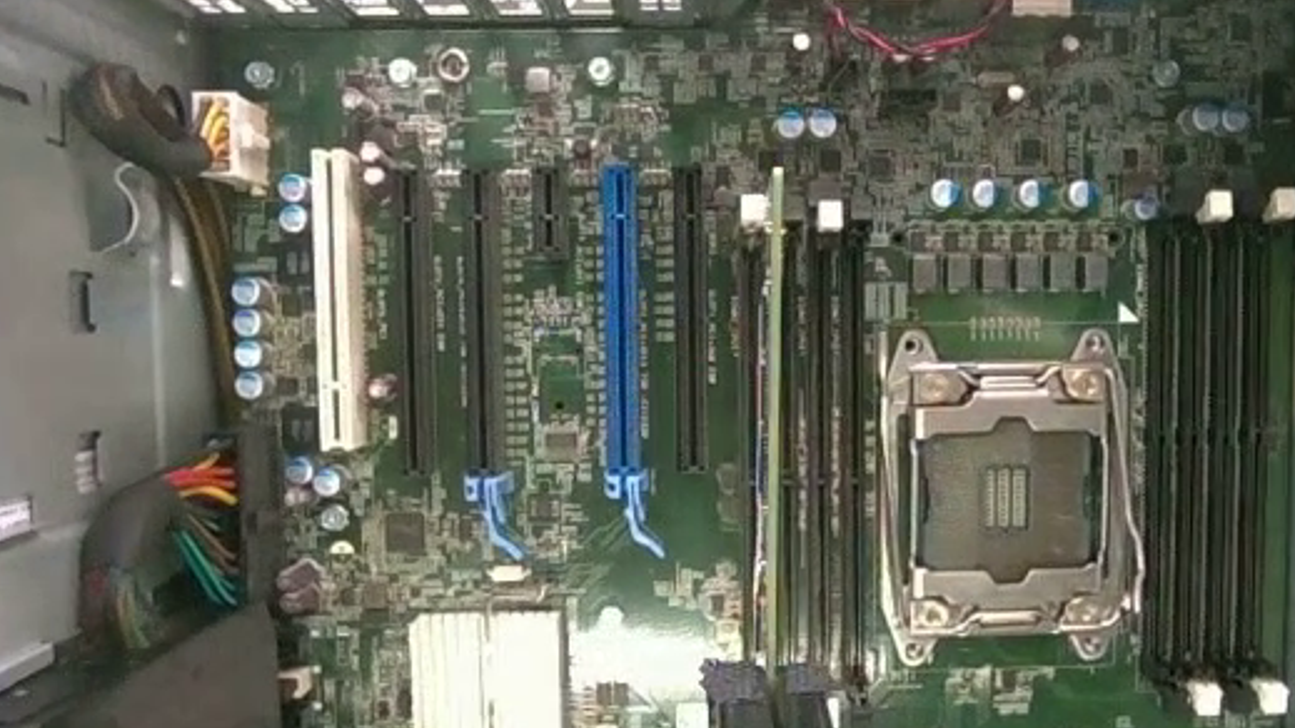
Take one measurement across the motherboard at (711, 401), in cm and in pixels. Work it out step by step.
Real size ≈ 31.6 cm
Edges: (251, 399), (1289, 405)
Size in the image = √((1289 - 251)² + (405 - 399)²) = 1038 px
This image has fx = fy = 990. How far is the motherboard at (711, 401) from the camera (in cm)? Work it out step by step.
Distance = focal length × real size / size in the image = 990 × 31.6 / 1038 = 30.1 cm
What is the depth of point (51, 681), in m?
0.20
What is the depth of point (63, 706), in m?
0.19
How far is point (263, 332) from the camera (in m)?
0.29
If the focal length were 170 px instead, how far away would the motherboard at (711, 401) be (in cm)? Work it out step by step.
Distance = focal length × real size / size in the image = 170 × 31.6 / 1038 = 5.2 cm
